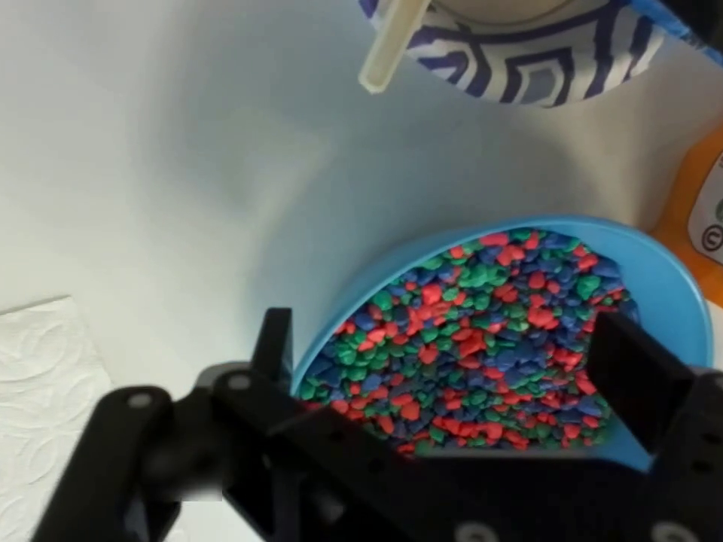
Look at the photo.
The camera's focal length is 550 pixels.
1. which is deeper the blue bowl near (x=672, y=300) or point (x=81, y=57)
The blue bowl near (x=672, y=300)
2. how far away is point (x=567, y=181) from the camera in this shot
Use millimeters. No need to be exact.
About 246 millimetres
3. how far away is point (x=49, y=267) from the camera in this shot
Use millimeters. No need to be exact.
About 203 millimetres
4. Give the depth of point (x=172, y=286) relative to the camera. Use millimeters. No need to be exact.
About 219 millimetres
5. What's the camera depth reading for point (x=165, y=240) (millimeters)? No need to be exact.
About 210 millimetres
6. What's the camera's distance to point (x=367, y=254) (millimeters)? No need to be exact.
About 236 millimetres
